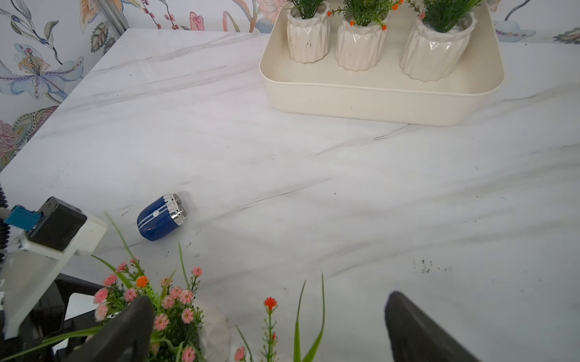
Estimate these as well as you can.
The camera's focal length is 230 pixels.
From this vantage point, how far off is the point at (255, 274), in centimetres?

32.4cm.

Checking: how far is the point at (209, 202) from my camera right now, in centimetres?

About 37.9cm.

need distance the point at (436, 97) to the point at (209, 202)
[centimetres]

Around 37.5cm, point to point.

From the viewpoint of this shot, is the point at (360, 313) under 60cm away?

Yes.

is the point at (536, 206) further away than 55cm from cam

No.

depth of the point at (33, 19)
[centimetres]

The camera is 48.0cm from the point at (33, 19).

